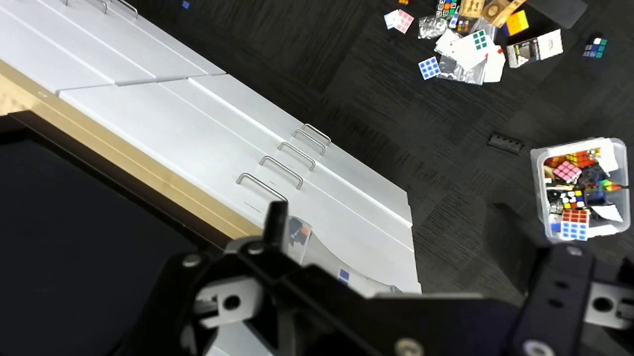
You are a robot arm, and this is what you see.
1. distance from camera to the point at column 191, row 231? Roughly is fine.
57 cm.
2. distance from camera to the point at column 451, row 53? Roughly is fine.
124 cm.
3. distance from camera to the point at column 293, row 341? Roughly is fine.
10 cm.
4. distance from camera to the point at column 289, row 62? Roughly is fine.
137 cm.
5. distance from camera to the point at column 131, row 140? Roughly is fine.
64 cm.
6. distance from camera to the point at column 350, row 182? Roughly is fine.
108 cm.
